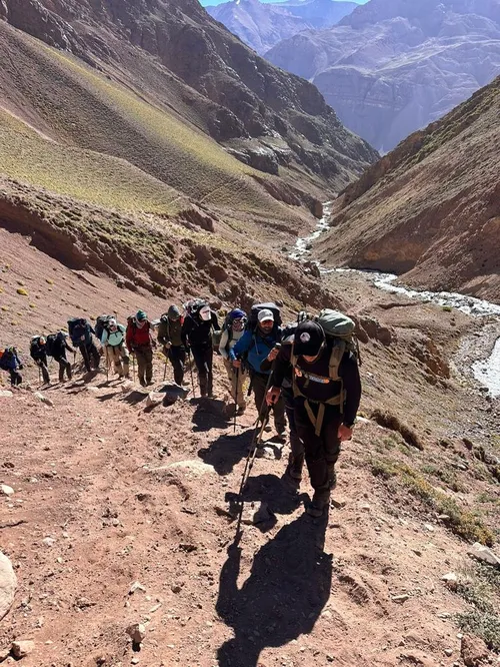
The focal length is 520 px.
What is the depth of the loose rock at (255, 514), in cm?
551.6
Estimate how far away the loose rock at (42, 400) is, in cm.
923.4
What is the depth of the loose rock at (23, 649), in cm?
360.5
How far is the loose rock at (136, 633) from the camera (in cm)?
377.0
